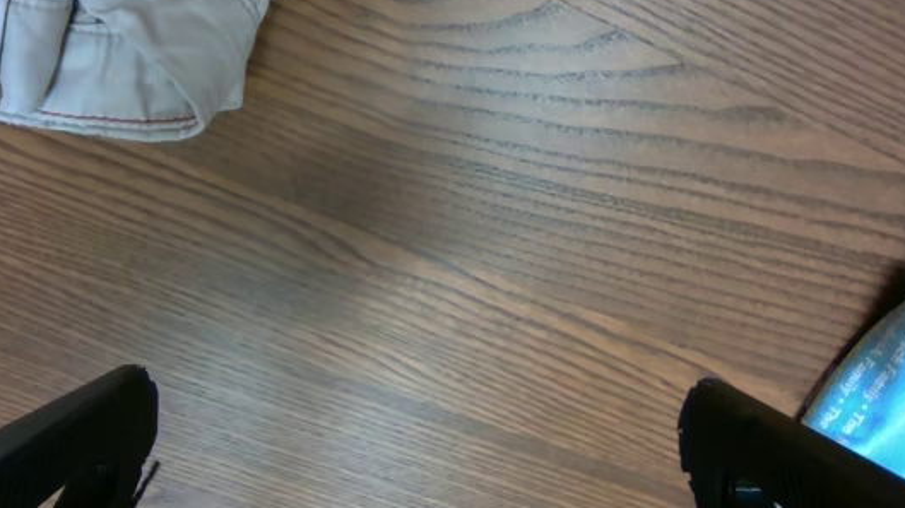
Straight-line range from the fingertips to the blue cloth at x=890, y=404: 28.8 cm.
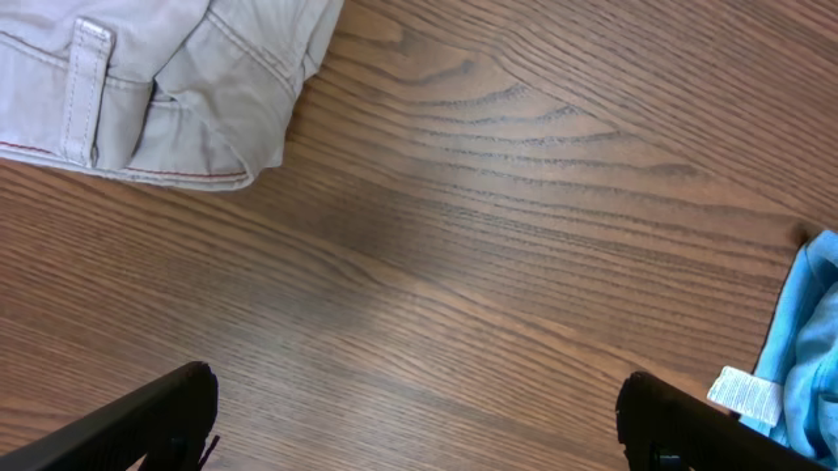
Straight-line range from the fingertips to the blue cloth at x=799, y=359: 30.5 cm.
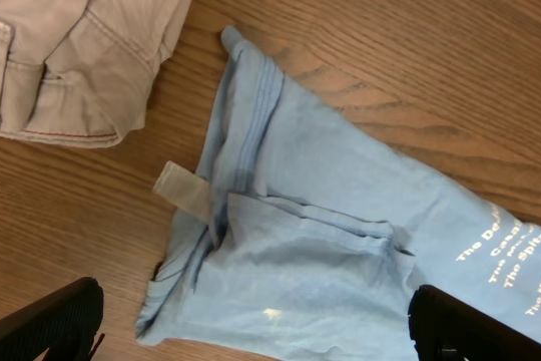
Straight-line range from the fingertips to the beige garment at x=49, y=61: 15.8 cm.
